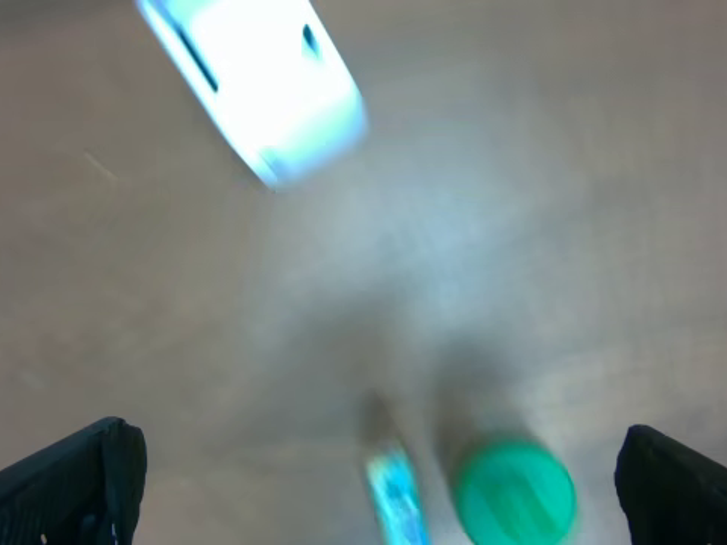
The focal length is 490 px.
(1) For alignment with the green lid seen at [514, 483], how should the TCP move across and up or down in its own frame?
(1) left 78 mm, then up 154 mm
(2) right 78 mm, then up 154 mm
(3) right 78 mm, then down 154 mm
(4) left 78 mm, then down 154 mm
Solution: (3) right 78 mm, then down 154 mm
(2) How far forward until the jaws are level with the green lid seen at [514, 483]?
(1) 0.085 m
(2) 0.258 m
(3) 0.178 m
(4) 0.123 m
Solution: (4) 0.123 m
